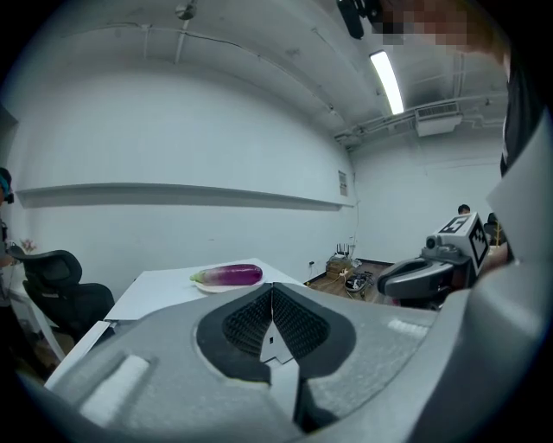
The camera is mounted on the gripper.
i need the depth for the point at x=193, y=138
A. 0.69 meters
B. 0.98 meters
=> B
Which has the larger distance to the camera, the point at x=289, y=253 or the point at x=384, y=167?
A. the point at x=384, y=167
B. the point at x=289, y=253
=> A
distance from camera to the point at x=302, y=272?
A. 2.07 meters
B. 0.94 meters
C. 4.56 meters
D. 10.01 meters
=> A
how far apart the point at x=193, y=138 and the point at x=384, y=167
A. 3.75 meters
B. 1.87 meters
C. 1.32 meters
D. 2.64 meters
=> A
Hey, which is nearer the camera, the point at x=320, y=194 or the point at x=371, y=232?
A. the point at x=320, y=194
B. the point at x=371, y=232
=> A
